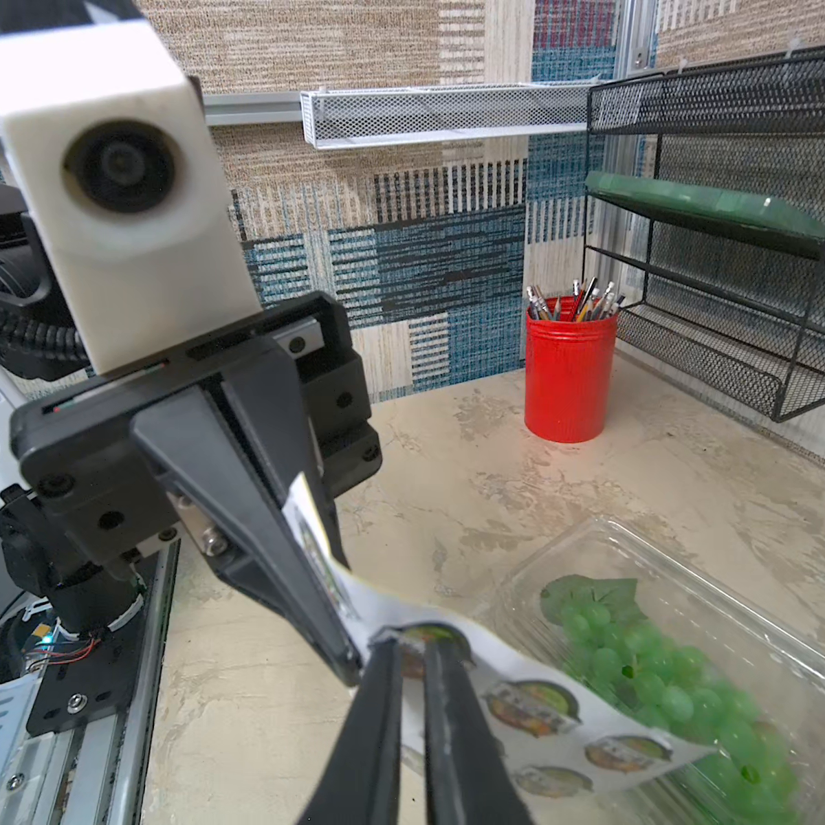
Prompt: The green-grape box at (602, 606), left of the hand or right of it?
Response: right

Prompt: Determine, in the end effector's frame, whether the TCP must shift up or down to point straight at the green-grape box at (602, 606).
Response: down

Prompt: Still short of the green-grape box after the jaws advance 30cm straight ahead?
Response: no

